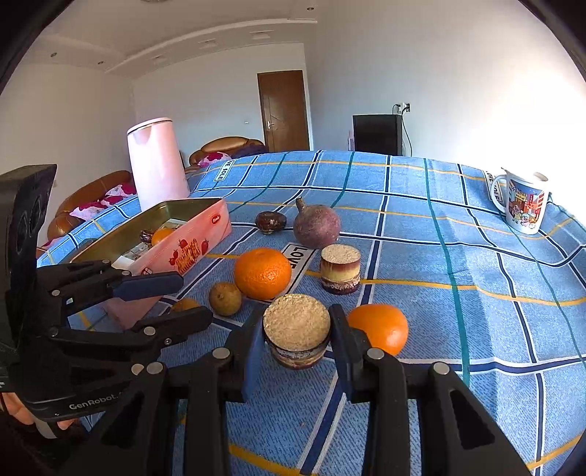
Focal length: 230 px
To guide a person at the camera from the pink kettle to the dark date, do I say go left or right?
right

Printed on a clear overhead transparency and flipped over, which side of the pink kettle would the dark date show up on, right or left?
left

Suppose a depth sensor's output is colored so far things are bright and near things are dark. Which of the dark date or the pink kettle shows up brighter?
the pink kettle

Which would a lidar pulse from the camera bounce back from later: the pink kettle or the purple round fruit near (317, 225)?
the pink kettle

